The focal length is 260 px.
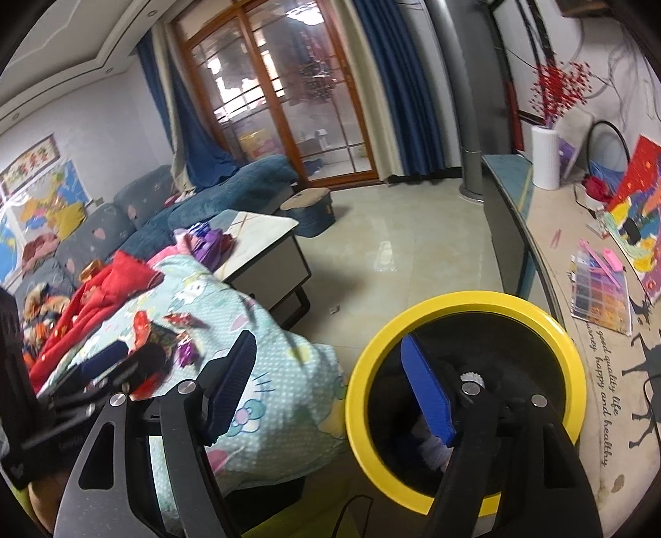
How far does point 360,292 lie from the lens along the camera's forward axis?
1.13 m

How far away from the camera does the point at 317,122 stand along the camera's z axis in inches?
82.70

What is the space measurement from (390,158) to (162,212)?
85.52 inches

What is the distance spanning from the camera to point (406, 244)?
1314 millimetres

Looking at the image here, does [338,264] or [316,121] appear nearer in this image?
[338,264]

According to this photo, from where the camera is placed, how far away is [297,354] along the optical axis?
261 millimetres

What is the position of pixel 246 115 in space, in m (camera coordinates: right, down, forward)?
(-0.858, -1.580, 2.206)

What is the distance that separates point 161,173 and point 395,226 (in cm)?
280.8

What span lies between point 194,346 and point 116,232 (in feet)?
8.84

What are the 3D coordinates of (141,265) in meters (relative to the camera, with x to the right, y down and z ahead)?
(-0.468, -0.011, 0.513)

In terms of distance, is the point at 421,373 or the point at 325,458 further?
the point at 325,458

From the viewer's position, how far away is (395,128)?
1.57m

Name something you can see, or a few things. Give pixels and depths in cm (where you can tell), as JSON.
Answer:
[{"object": "yellow-rimmed black bin", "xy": [364, 441], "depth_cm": 20.5}, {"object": "white vase", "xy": [546, 158]}, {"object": "low white table", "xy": [264, 248], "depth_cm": 82.6}, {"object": "bead box", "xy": [598, 294]}, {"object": "purple wrapper", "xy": [187, 353], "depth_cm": 25.8}, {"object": "light-blue cartoon blanket", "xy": [272, 395], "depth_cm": 21.6}]

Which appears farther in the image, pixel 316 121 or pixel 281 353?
pixel 316 121

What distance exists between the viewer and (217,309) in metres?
0.35

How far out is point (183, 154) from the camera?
6.891ft

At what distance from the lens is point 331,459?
23.2 centimetres

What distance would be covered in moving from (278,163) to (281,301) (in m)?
1.58
